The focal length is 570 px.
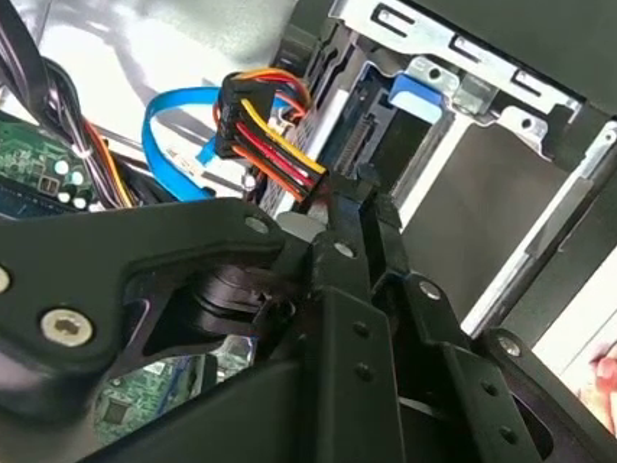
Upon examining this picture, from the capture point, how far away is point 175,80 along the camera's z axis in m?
0.334

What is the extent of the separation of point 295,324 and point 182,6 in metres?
0.263

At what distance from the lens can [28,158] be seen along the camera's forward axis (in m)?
0.333

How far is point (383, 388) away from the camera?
0.084 m

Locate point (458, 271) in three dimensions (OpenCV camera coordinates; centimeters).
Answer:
(7.1, 1.9, 27.1)

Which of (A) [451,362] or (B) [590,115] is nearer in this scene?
(A) [451,362]

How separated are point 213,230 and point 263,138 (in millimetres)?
71

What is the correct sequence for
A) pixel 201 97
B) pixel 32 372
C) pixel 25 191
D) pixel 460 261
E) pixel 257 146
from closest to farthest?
pixel 32 372
pixel 257 146
pixel 201 97
pixel 460 261
pixel 25 191

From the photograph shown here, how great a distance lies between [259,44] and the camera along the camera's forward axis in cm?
32.7

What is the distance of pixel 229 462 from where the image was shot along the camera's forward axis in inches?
2.71

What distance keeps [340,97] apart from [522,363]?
0.359 ft

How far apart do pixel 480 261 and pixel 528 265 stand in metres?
0.054

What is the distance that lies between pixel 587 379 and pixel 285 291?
0.421 meters

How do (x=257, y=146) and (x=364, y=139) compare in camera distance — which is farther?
(x=364, y=139)

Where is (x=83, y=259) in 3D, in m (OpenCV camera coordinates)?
(-0.033, 0.004, 0.084)

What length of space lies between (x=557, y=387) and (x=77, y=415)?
3.57 inches

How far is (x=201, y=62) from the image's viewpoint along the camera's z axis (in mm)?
331

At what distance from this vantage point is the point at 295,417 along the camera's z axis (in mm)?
80

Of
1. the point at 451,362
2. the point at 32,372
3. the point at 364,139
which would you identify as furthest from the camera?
the point at 364,139

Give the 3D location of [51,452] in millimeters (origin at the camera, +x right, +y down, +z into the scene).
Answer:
(-31, 26, 68)

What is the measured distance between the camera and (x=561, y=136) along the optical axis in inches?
7.15

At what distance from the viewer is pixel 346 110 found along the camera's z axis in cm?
19.4
